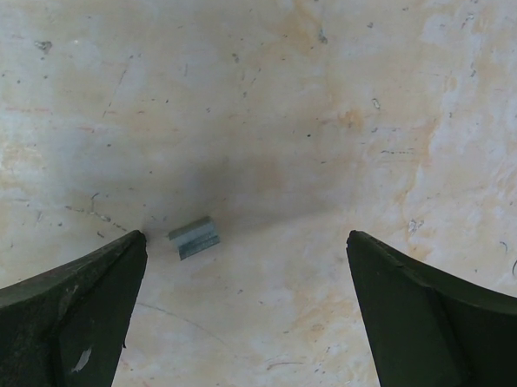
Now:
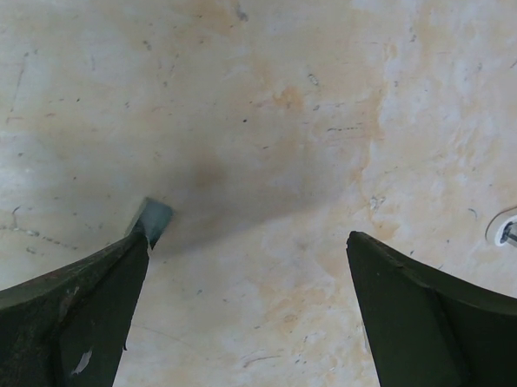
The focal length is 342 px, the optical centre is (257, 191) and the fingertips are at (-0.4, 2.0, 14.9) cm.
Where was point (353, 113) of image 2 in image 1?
[406, 138]
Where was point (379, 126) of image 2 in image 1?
[428, 153]
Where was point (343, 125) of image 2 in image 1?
[396, 149]
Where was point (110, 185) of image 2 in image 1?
[180, 182]
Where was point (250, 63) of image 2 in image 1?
[322, 83]
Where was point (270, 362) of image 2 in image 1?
[292, 367]
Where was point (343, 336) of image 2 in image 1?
[363, 351]
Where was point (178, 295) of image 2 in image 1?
[221, 292]
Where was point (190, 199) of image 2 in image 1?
[247, 202]
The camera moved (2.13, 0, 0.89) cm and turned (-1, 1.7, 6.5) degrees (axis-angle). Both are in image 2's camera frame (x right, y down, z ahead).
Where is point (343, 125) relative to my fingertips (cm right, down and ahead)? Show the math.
In image 1: (396, 149)
Lens distortion: small
Corrected for the turn = (396, 149) rotated by (1, -1.7, -6.5) degrees = (379, 129)
Disparity in x = 379 - 343 = 36 px
Pixels from centre = 379 - 257 = 122 px
Depth = (focal length * move right - pixels from centre * move ahead) / disparity = (342 * 2.13 - 122 * 0.89) / 36 = (728.46 - 108.58) / 36 = 619.88 / 36 = 17.2 cm
Right of the camera = (x - centre x) * depth / focal length = (343 - 257) * 17.2 / 342 = 4.3 cm
Down from the camera = (y - centre y) * depth / focal length = (125 - 191) * 17.2 / 342 = -3.3 cm
Offset = (right, down, depth) - fingertips = (4.3, -3.3, 17.2) - (-0.4, 2.0, 14.9) = (4.7, -5.3, 2.3) cm
Between the fingers? no
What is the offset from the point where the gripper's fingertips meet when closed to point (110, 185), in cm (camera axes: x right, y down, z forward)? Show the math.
In image 1: (180, 182)
Lens distortion: small
Corrected for the turn = (180, 182) rotated by (1, -1.7, -6.5) degrees = (168, 185)
Disparity in x = 168 - 110 = 58 px
Pixels from centre = 168 - 257 = -89 px
Depth = (focal length * move right - pixels from centre * move ahead) / disparity = (342 * 2.13 - (-89) * 0.89) / 58 = (728.46 - (-79.21)) / 58 = 807.67 / 58 = 13.9 cm
Right of the camera = (x - centre x) * depth / focal length = (110 - 257) * 13.9 / 342 = -6.0 cm
Down from the camera = (y - centre y) * depth / focal length = (185 - 191) * 13.9 / 342 = -0.2 cm
Offset = (right, down, depth) - fingertips = (-6.0, -0.2, 13.9) - (-0.4, 2.0, 14.9) = (-5.6, -2.2, -1.0) cm
Between the fingers? no
